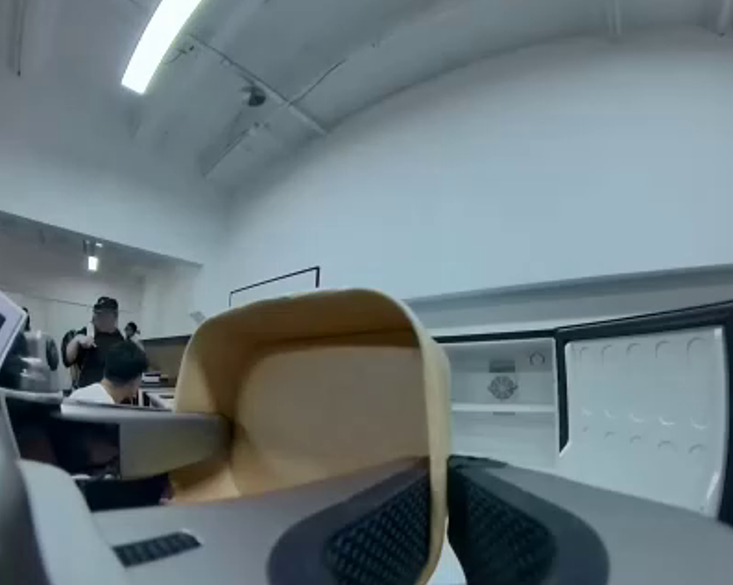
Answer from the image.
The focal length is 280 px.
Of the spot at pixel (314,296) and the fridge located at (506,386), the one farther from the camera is the fridge located at (506,386).
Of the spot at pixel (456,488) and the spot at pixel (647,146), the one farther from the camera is the spot at pixel (647,146).
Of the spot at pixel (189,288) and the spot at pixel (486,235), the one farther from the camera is the spot at pixel (189,288).
